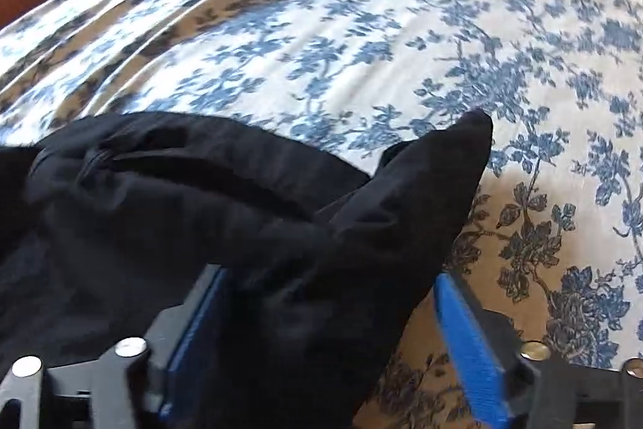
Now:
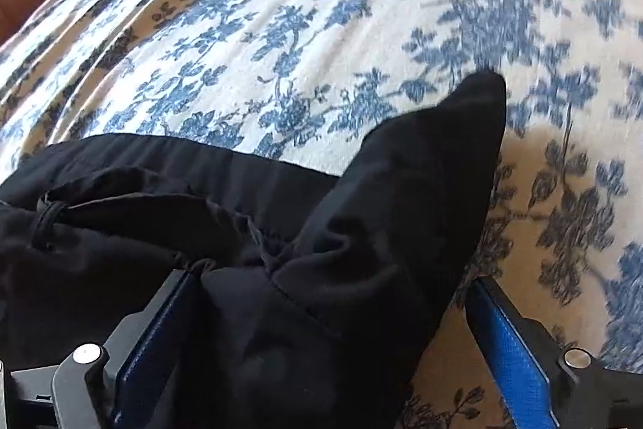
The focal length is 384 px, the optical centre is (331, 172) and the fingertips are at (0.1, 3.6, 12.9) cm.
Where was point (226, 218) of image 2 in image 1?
[269, 188]
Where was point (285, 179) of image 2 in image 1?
[327, 164]
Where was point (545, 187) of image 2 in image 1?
[510, 216]
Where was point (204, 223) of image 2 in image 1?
[248, 191]
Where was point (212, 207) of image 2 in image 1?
[255, 178]
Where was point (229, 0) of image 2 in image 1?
[269, 20]
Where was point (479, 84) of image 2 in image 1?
[479, 119]
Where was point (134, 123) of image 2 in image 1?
[177, 109]
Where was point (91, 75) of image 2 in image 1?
[132, 59]
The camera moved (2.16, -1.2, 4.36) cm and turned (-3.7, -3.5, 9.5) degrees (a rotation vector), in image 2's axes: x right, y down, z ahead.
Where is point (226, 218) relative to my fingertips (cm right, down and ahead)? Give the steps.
Same point in image 1: (269, 188)
Lens distortion: small
Corrected for the turn = (269, 188) rotated by (3.7, 3.5, -9.5) degrees = (294, 171)
Parallax in x = 294 − 226 = 68 px
Pixels from centre = 294 − 331 = -37 px
Depth = (focal length × move right − pixels from centre × move ahead) / parallax = (384 × 2.16 − (-37) × 4.36) / 68 = (829.44 − (-161.32)) / 68 = 990.76 / 68 = 14.6 cm
Right of the camera = (x − centre x) × depth / focal length = (226 − 331) × 14.6 / 384 = -4.0 cm
Down from the camera = (y − centre y) × depth / focal length = (218 − 172) × 14.6 / 384 = 1.7 cm
Offset = (right, down, depth) − fingertips = (-4.0, 1.7, 14.6) − (0.1, 3.6, 12.9) = (-4.1, -1.9, 1.7) cm
Is that point where the fingertips would close? no
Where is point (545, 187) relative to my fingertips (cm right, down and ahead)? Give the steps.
Same point in image 1: (510, 216)
Lens distortion: significant, but it mostly cancels in the depth
Corrected for the turn = (510, 216) rotated by (3.7, 3.5, -9.5) degrees = (542, 159)
Parallax in y = 159 − 187 = -28 px
Pixels from centre = 159 − 172 = -13 px
Depth = (focal length × move down − pixels from centre × move ahead) / parallax = (384 × (-1.2) − (-13) × 4.36) / (-28) = (-460.8 − (-56.68)) / (-28) = -404.12 / (-28) = 14.4 cm
Right of the camera ≈ 9.0 cm
Down from the camera ≈ 0.7 cm
Offset = (right, down, depth) − fingertips = (9.0, 0.7, 14.4) − (0.1, 3.6, 12.9) = (8.9, -2.9, 1.5) cm
Is that point where the fingertips would close? no
